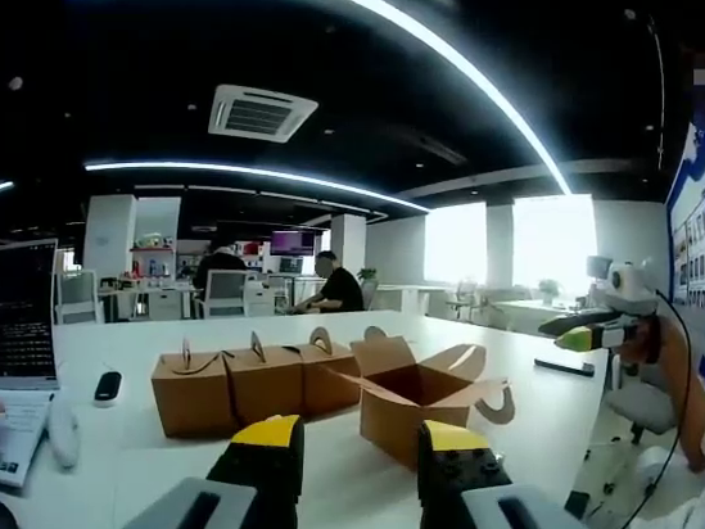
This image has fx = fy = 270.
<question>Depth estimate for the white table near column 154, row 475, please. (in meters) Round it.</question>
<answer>Measured from the camera, the white table near column 154, row 475 is 0.15 m away.</answer>
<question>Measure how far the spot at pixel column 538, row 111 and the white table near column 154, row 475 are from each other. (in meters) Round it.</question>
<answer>distance from the spot at pixel column 538, row 111 to the white table near column 154, row 475 is roughly 3.35 m</answer>
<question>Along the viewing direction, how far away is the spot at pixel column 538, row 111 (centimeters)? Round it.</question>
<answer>Relative to the camera, the spot at pixel column 538, row 111 sits at a depth of 198 cm.</answer>
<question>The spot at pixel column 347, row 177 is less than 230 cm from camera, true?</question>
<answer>No.</answer>
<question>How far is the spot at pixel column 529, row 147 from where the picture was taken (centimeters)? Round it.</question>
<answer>The distance between the lens and the spot at pixel column 529, row 147 is 283 cm.</answer>
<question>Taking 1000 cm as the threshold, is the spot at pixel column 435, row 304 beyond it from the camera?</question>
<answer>No.</answer>
